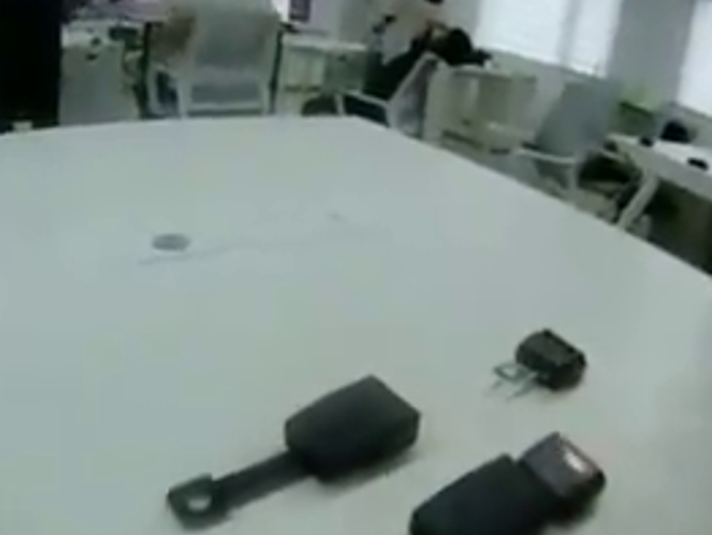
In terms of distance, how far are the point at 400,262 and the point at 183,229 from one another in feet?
0.809

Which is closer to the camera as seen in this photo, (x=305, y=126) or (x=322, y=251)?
(x=322, y=251)

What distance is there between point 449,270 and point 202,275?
0.890ft

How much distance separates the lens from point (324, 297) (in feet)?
1.742

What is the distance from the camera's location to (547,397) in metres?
0.436

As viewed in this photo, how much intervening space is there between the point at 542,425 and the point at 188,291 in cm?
31.9

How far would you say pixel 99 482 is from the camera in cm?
28.5

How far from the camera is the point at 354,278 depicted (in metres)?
0.579

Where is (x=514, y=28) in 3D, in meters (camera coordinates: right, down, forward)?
(1.561, -2.322, 5.142)

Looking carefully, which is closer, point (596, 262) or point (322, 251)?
point (322, 251)

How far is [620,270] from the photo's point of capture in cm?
73.5

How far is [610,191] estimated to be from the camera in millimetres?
2931

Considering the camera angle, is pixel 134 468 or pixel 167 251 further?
pixel 167 251

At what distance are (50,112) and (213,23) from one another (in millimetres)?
1030

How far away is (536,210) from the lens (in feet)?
3.027

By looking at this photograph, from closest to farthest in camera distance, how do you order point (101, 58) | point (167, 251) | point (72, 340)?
point (72, 340) < point (167, 251) < point (101, 58)

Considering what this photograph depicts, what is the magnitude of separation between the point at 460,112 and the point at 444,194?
3469 millimetres

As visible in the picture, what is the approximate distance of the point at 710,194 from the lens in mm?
1900

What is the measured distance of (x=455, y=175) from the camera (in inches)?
40.98

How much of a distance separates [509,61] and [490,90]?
4.278 ft

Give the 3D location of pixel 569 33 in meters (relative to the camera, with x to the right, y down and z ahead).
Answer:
(1.968, -2.141, 4.746)

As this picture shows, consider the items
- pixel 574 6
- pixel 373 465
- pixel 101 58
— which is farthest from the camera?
pixel 574 6

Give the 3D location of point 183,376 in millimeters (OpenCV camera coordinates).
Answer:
(-121, 76, 389)
